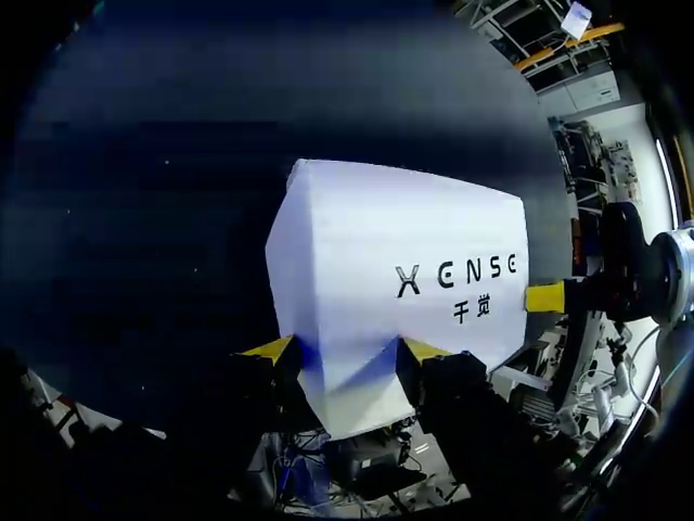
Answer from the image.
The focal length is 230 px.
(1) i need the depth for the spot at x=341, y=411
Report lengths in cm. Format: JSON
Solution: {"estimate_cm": 9.6}
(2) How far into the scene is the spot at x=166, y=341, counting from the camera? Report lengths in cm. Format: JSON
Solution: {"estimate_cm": 9.8}
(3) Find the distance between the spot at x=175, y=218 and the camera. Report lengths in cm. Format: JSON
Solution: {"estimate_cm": 10.3}
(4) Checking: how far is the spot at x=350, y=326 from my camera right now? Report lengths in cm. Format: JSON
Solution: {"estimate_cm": 9.5}
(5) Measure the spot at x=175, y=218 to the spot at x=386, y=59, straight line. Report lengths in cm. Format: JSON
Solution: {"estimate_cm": 22.9}
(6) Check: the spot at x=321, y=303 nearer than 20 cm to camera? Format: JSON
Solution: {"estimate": true}
